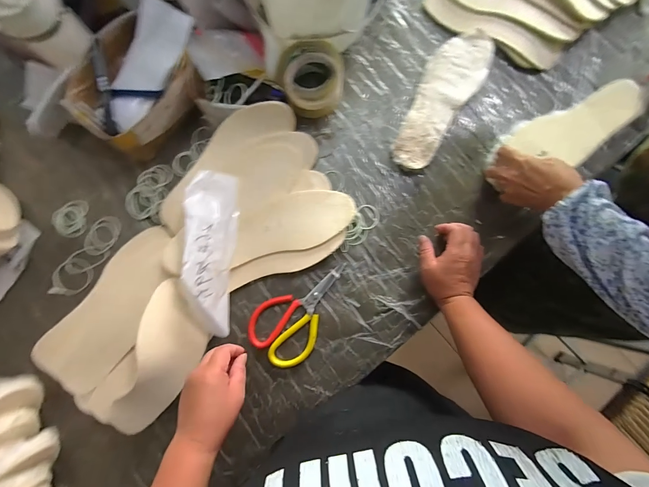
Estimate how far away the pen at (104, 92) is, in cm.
46.5
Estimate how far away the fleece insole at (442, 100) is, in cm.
51.4
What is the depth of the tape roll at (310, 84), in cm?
50.3
